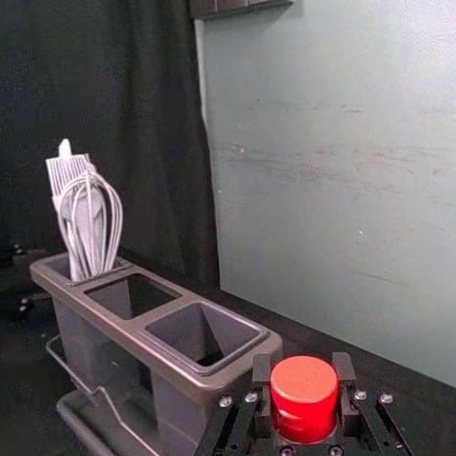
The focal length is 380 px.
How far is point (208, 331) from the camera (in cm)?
25.7
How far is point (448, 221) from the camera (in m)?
0.648
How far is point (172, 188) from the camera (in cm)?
97.0
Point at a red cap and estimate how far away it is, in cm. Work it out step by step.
Location: (303, 381)
Edges: (272, 399), (336, 399)
Span in pixels = 336 - 272 = 64 px
Real span ≈ 2.3 cm
Distance from the camera = focal length * real span / span in pixels = 380 * 2.3 / 64 = 13.7 cm
